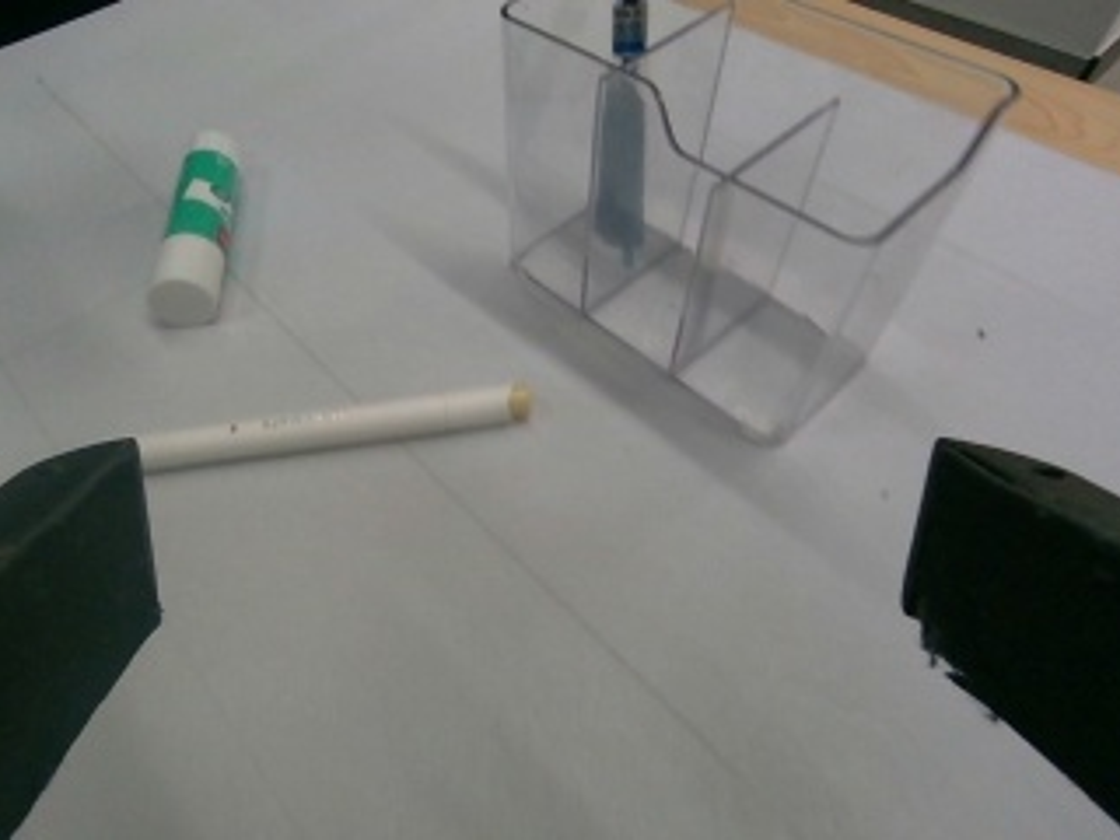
If you crop this photo from the bottom edge upward, is the glue stick at column 204, row 201 the last of the two to be cut away, compared with the white stick at column 491, row 407? Format: JSON

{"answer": "yes"}

Turning the picture a quarter turn clockwise, is the glue stick at column 204, row 201 then above or below the white stick at column 491, row 407? Format: JSON

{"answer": "above"}

Reading this photo right to left, which comes first, the white stick at column 491, row 407 or the glue stick at column 204, row 201? Format: JSON

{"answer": "the white stick"}

